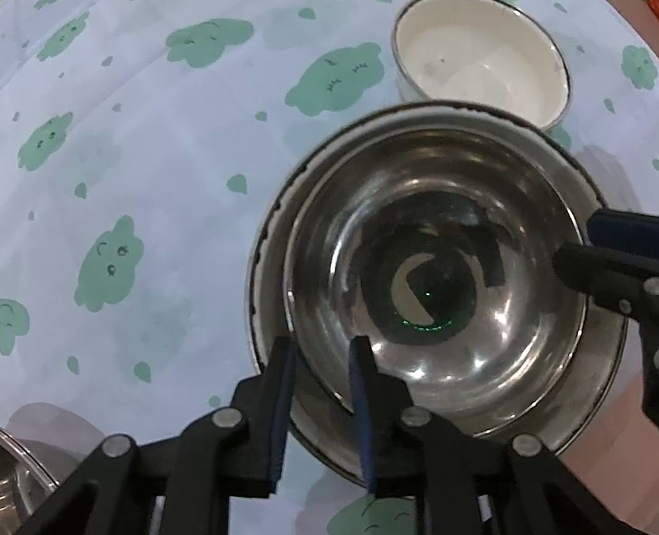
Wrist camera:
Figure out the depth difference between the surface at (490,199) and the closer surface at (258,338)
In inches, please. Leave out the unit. 0.8
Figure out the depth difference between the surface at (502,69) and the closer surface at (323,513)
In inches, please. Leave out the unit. 1.3
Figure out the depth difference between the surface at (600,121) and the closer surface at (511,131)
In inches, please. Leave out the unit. 2.6
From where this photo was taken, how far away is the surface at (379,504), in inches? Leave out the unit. 6.8
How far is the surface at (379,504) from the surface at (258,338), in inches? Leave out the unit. 5.0
